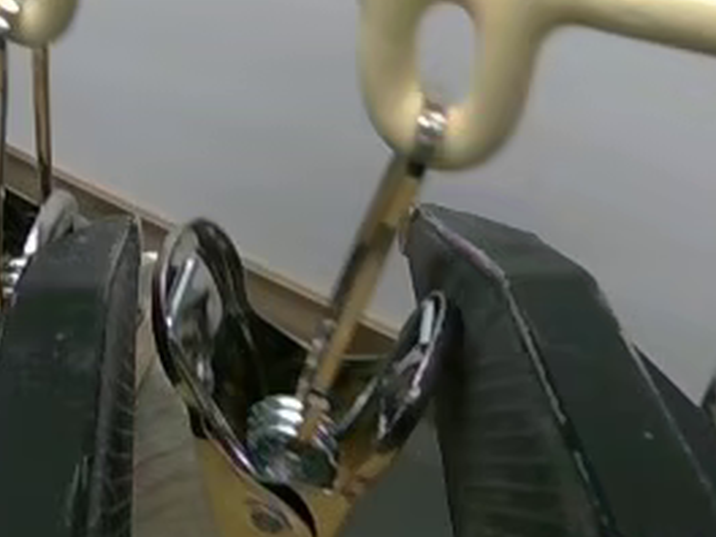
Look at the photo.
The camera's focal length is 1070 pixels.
[request] Quick one: depth of the surface at (484, 332)? Use inches. No need to be exact. Return JSON.
[reply] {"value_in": 3}
[request] Tell me the distance between the camera and the surface at (402, 348). Use inches. No need to be exact. Return JSON.
[reply] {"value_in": 4}
[request] What is the distance between the camera and the surface at (112, 294)? Use inches. No need to be exact. Return JSON.
[reply] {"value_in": 3}
[request] Depth to the surface at (524, 427), please. Use inches. No need to be exact. Return JSON.
[reply] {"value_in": 3}
[request] Can you tell how far the surface at (668, 438) is from the camera? Use inches. No need to be exact. Return JSON.
[reply] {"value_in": 3}
[request] is the surface at (598, 413) closer than 4 inches to the camera
Return JSON.
[reply] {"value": true}
[request] The surface at (98, 372) — depth? Use inches. No need to be exact. Return JSON.
[reply] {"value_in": 3}
